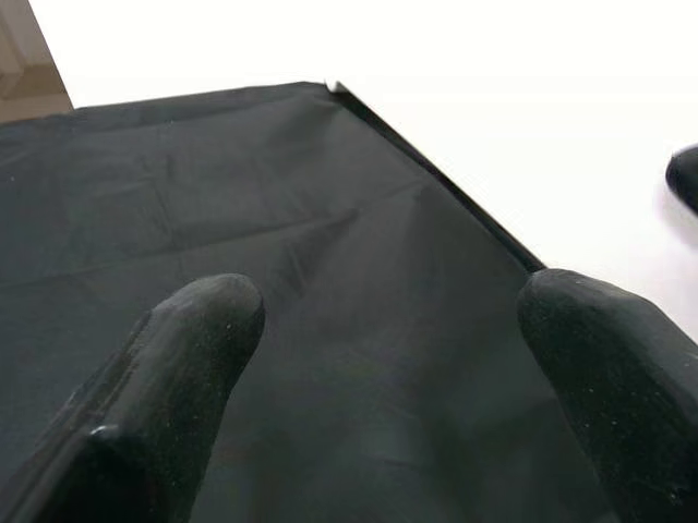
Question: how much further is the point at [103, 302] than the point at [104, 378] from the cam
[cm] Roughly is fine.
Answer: roughly 26 cm

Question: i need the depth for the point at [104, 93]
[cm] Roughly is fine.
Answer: roughly 51 cm

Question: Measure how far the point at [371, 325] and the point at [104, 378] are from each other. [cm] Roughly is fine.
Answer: roughly 27 cm

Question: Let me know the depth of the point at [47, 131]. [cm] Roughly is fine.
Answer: roughly 48 cm

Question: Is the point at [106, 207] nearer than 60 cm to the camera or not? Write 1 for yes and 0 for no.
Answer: 1

